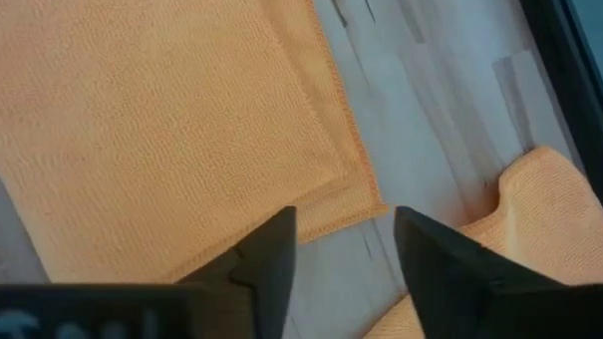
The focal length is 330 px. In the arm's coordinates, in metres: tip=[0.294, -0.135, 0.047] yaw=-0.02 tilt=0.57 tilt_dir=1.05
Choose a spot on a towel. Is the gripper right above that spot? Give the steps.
Towel: pixel (547, 229)
Where the gripper would land: (300, 213)
Offset right in the image ≈ 0.165 m
Offset up in the image ≈ -0.011 m
Image right, in the arm's axes = (cos(yaw), sin(yaw)) = (cos(-0.02), sin(-0.02)) = (1.000, -0.020)
Image up, in the arm's axes = (-sin(yaw), cos(yaw)) = (0.020, 1.000)
Move = offset right * image right + offset up * image up = 0.165 * (1.000, -0.020) + (-0.011) * (0.020, 1.000) = (0.165, -0.014) m
Goal = tip + move = (0.294, -0.135) + (0.165, -0.014) = (0.459, -0.149) m
Length of the move = sqrt(0.165^2 + (-0.014)^2) = 0.166 m
Lined up (within 0.02 m)? 0.166 >= 0.02, so no
